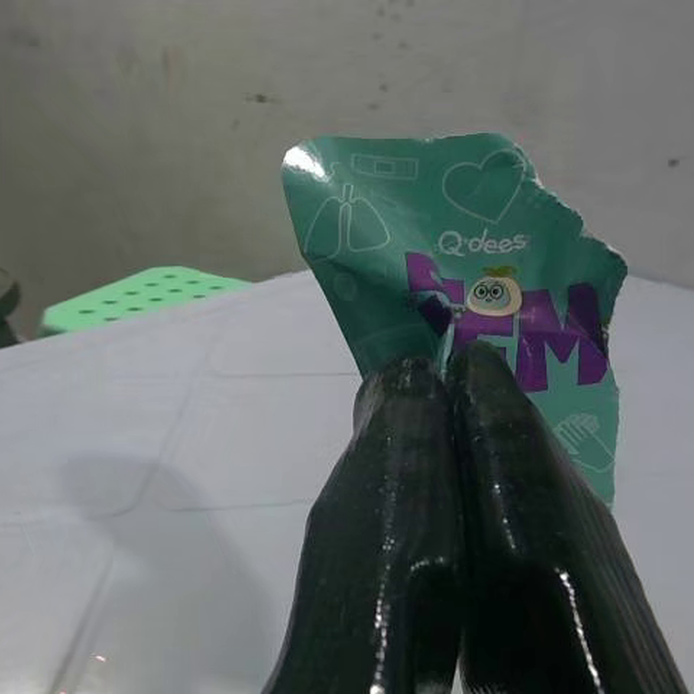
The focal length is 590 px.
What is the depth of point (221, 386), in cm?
31.0
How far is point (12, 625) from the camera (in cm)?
17.4
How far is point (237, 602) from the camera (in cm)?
19.0
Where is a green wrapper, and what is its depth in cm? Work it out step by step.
Pixel: (480, 311)
Edge pixels: (282, 175), (608, 347)
Apparent size = sqrt((608 - 282)^2 + (347 - 175)^2) = 369 px
Physical size ≈ 7.8 cm
Depth = focal length * physical size / apparent size = 590 * 7.8 / 369 = 12.5 cm
